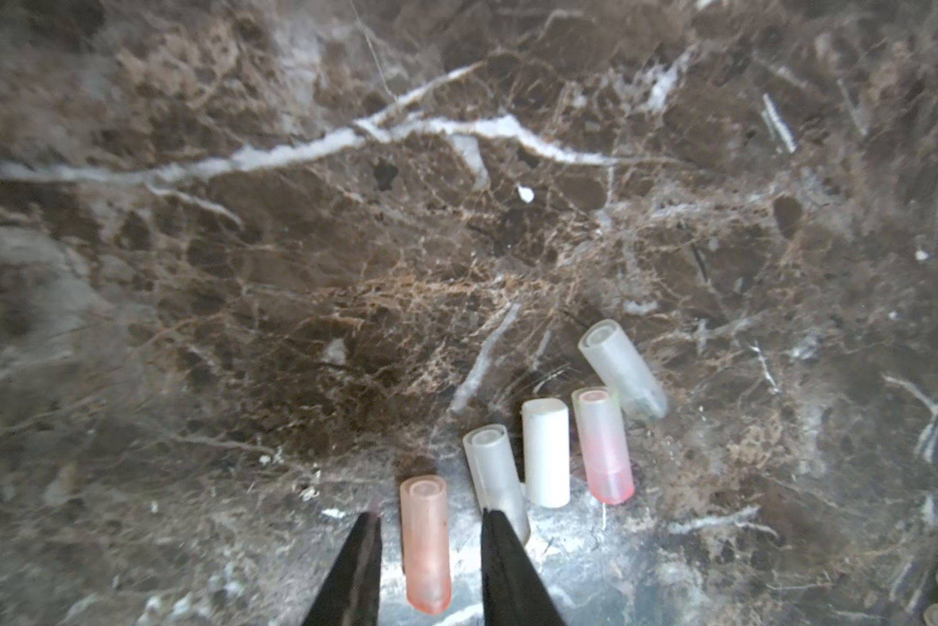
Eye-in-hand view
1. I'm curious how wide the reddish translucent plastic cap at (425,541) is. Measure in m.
0.015 m
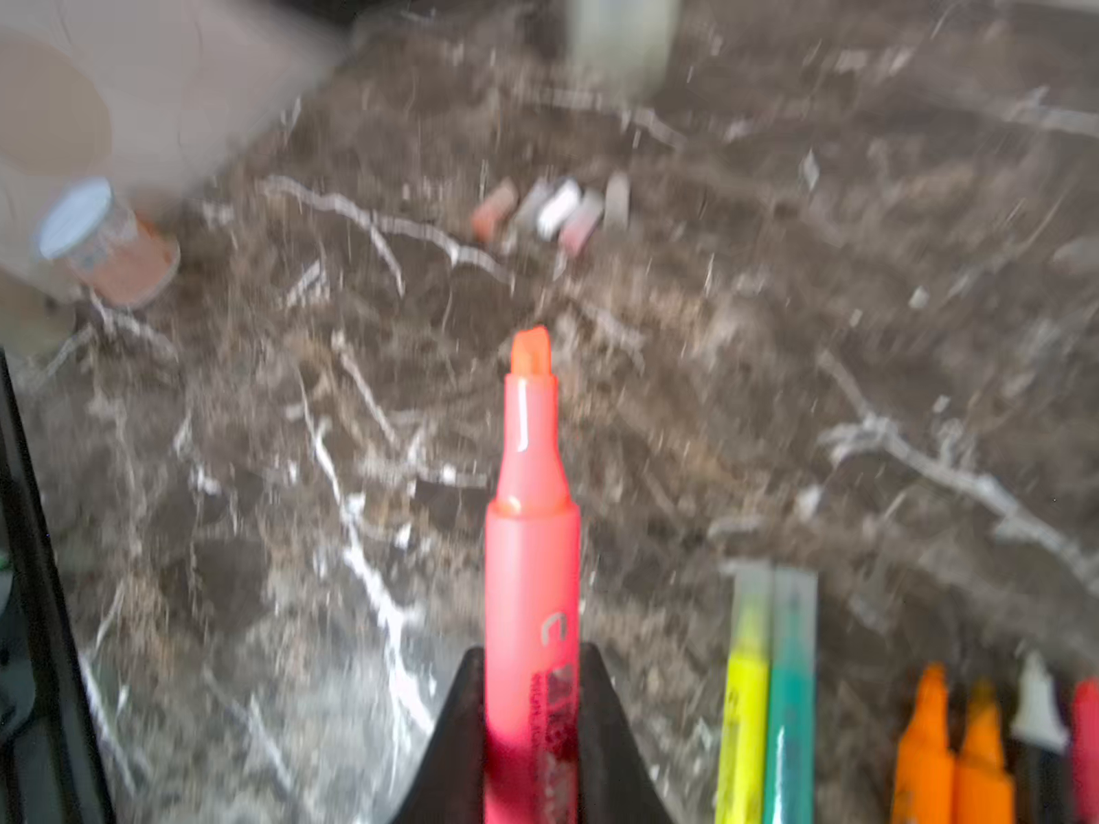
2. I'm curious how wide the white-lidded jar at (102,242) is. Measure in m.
0.069 m
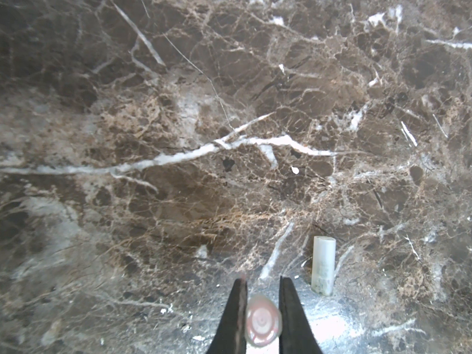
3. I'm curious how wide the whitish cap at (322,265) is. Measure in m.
0.016 m
